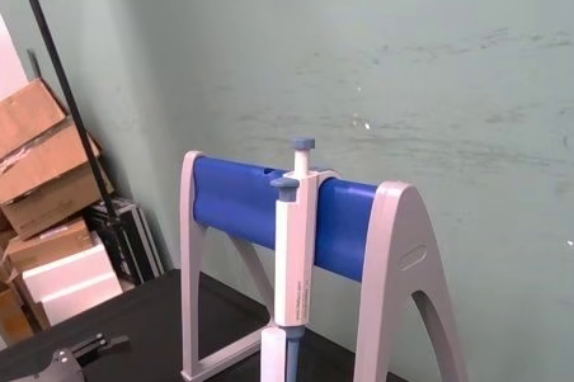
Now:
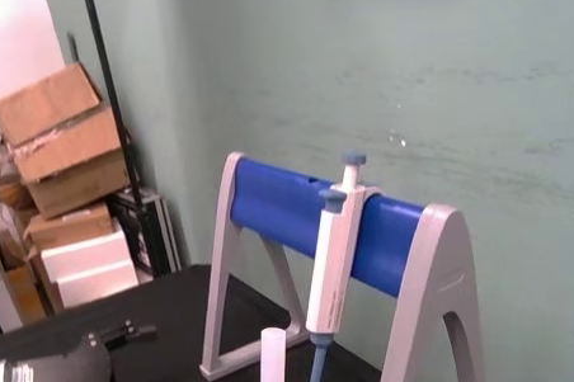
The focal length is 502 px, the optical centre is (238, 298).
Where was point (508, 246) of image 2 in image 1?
[481, 219]
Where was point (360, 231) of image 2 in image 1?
[317, 218]
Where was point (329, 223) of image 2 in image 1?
[285, 213]
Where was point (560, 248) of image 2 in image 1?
[532, 215]
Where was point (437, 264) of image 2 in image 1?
[396, 243]
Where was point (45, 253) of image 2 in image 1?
[26, 273]
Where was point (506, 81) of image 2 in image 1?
[460, 53]
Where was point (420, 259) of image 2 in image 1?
[379, 239]
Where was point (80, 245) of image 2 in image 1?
[61, 262]
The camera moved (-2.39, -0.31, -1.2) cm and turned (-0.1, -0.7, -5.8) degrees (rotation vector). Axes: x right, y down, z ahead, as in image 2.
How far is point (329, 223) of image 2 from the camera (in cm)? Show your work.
Same point in image 1: (285, 213)
Lens distortion: small
With the camera's turn undone = (285, 213) rotated by (0.1, 0.7, 5.8) degrees = (300, 217)
Parallax in x = 300 - 329 = -29 px
Pixels from centre = 300 - 238 = 62 px
Depth = (focal length × move right - pixels from centre × move ahead) / parallax = (502 × (-2.39) - 62 × (-1.2)) / (-29) = (-1199.78 - (-74.4)) / (-29) = -1125.38 / (-29) = 38.8 cm
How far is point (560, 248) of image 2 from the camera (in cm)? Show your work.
Same point in image 1: (532, 215)
Lens distortion: small
With the camera's turn undone = (532, 215) rotated by (0.1, 0.7, 5.8) degrees = (547, 244)
Parallax in x = 547 - 560 = -13 px
Pixels from centre = 547 - 238 = 309 px
Depth = (focal length × move right - pixels from centre × move ahead) / parallax = (502 × (-2.39) - 309 × (-1.2)) / (-13) = (-1199.78 - (-370.8)) / (-13) = -828.98 / (-13) = 63.8 cm
